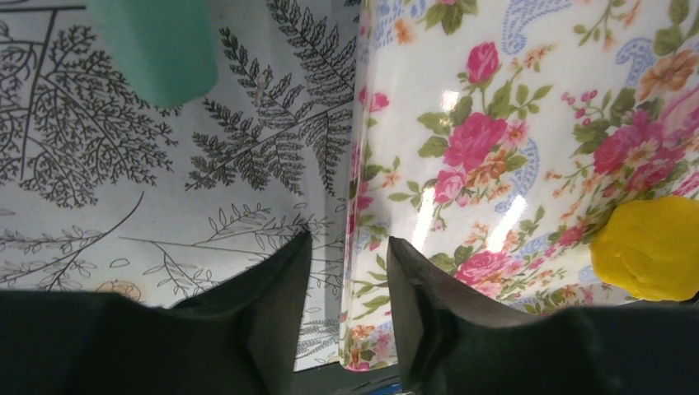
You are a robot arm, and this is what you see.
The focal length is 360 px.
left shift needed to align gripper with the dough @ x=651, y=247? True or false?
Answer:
false
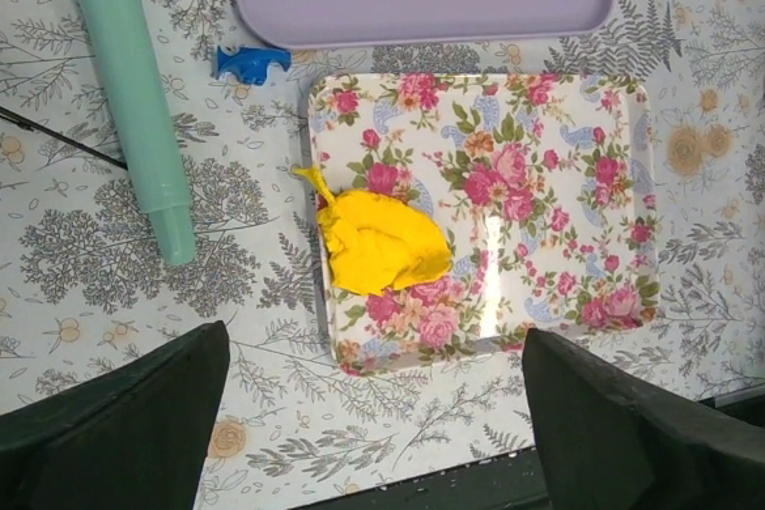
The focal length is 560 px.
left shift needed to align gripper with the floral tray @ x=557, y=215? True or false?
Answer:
false
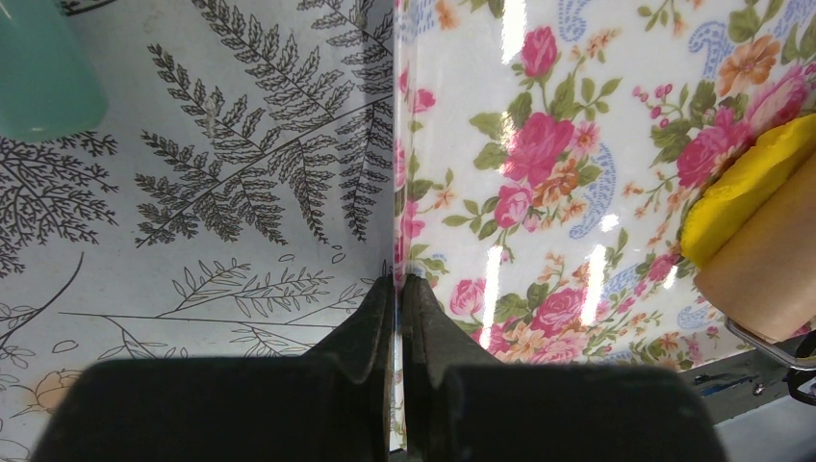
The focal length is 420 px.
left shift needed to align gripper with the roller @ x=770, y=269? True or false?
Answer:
false
